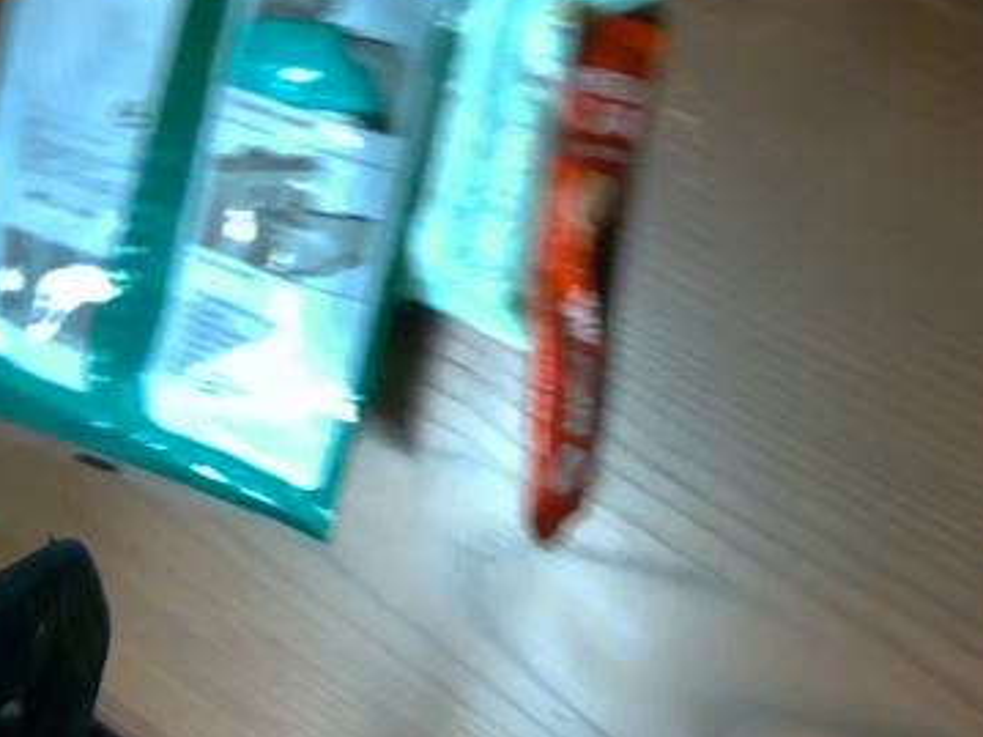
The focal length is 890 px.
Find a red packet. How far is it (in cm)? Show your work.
Pixel: (622, 39)
Endpoints: (537, 534), (622, 18)
Apparent size = √((622 - 537)² + (534 - 18)²) = 523 px
Physical size ≈ 15.0 cm
Distance = focal length × physical size / apparent size = 890 × 15.0 / 523 = 25.5 cm
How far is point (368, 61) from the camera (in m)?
0.238
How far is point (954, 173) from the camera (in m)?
0.240
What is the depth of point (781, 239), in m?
0.256
